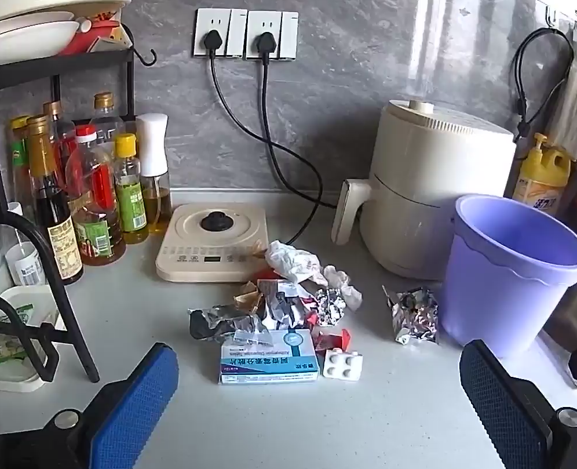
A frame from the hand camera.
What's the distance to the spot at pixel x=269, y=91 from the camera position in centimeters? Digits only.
60.0
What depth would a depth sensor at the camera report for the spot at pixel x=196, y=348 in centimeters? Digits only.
39.7
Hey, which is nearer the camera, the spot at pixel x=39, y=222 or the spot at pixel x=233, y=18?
spot at pixel x=39, y=222
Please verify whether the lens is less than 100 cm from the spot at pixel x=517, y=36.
Yes.
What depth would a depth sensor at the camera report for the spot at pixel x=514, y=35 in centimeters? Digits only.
55.6
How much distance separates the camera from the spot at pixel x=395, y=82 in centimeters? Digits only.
60.8
